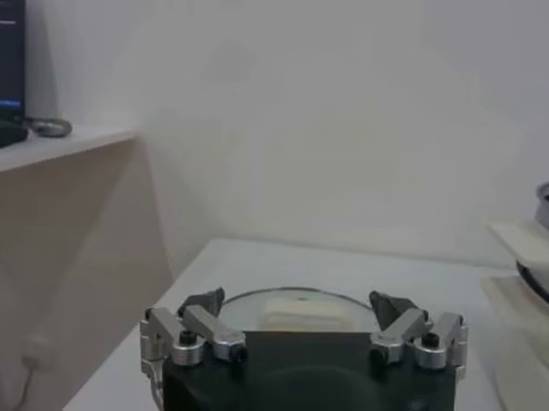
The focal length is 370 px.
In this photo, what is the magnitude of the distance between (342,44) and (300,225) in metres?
0.329

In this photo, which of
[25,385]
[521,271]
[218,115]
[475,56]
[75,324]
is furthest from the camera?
[25,385]

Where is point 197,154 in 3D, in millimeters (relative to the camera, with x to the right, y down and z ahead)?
(-148, -98, 714)

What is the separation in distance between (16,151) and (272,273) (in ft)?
1.330

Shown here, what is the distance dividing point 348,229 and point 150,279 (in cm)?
45.2

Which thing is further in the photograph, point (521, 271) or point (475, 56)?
point (475, 56)

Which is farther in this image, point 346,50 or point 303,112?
point 303,112

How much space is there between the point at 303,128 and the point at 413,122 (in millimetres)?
188

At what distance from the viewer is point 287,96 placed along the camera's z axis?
648 mm

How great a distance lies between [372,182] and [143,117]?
1.480ft

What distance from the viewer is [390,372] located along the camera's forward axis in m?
0.137

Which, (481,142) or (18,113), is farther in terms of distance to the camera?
(18,113)

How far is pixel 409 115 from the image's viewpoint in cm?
61.7

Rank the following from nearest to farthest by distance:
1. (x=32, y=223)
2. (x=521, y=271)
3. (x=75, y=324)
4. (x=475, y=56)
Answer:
(x=521, y=271), (x=475, y=56), (x=32, y=223), (x=75, y=324)

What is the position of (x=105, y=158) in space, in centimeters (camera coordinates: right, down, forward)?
(-34.3, -9.6, 75.5)

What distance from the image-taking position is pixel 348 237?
69.8 centimetres

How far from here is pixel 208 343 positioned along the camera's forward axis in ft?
0.502

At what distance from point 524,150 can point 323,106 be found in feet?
1.123

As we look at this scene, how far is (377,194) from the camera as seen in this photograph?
26.19 inches

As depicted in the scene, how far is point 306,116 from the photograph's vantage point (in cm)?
65.2

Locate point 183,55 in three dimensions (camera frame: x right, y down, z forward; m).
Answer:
(-0.162, -0.270, 0.665)

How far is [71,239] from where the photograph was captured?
83.6 centimetres

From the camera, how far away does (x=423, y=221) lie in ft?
2.171
